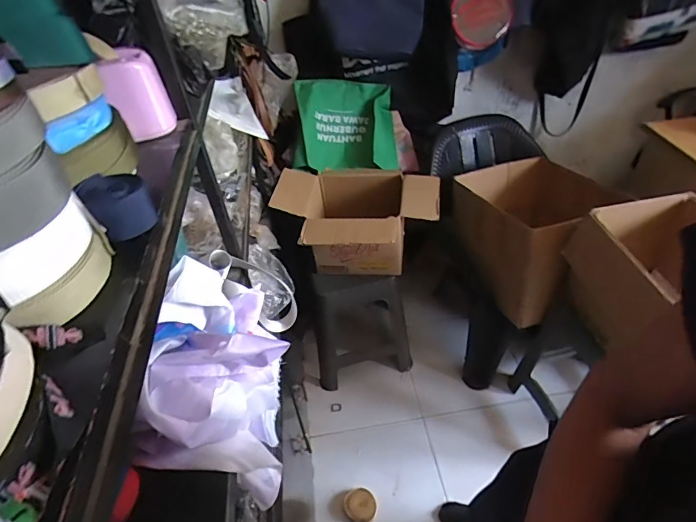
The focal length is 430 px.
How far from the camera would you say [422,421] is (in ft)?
4.76

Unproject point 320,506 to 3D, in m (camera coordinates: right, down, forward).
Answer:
(-0.080, 0.726, 1.277)

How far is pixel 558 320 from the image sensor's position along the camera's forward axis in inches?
53.59

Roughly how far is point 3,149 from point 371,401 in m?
1.39

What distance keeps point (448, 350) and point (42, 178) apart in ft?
4.87

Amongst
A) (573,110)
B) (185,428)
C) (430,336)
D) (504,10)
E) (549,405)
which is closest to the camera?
(185,428)

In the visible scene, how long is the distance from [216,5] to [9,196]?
19.42 inches

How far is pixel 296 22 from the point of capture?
1.40m

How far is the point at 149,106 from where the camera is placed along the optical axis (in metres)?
0.51

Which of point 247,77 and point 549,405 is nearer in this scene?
point 247,77

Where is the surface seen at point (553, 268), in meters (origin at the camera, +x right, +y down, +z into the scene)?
(0.548, 0.021, 1.153)

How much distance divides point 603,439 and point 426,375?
1236 mm

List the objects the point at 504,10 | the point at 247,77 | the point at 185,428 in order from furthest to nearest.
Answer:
the point at 504,10 → the point at 247,77 → the point at 185,428

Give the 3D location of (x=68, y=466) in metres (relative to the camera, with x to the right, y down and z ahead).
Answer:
(-0.150, 0.111, 0.232)

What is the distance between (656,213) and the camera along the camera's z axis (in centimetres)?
103.5

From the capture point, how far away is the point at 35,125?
0.31 m

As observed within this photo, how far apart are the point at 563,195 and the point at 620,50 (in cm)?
79.6

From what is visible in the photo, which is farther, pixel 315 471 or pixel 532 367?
pixel 532 367

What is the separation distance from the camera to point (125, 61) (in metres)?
0.48

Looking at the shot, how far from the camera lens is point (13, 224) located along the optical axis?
0.28 metres

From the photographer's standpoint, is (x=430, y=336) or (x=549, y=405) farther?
(x=430, y=336)

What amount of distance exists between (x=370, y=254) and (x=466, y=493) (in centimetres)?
76.9

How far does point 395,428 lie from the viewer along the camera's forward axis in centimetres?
144.8
